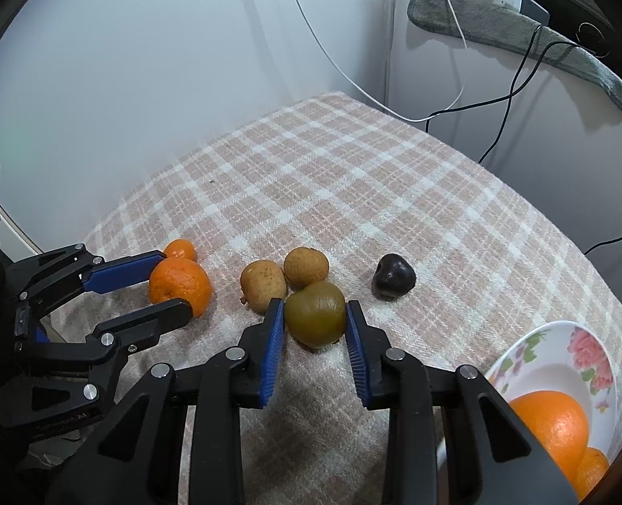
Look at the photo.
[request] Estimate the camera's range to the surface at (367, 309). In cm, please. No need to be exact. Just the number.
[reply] 14
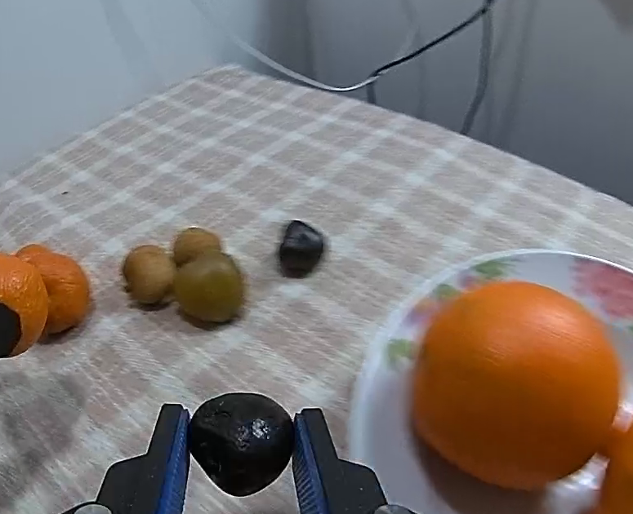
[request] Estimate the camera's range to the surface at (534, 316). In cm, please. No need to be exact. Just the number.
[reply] 13
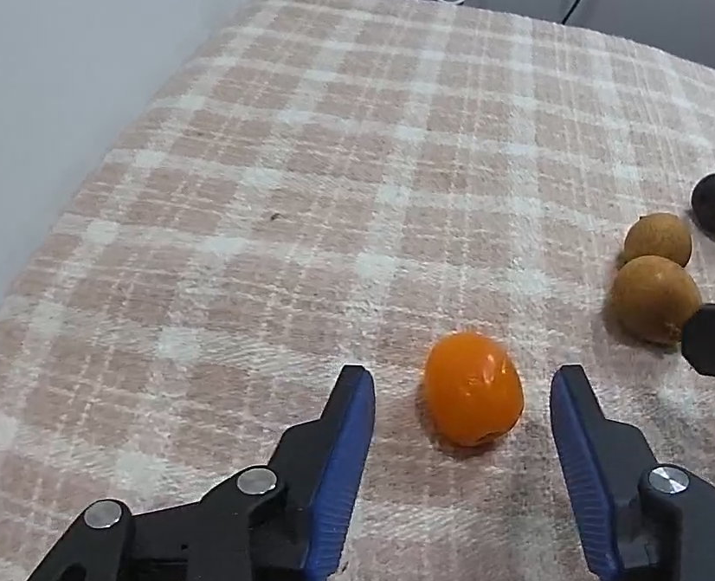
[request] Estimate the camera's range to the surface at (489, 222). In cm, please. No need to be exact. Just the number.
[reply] 18
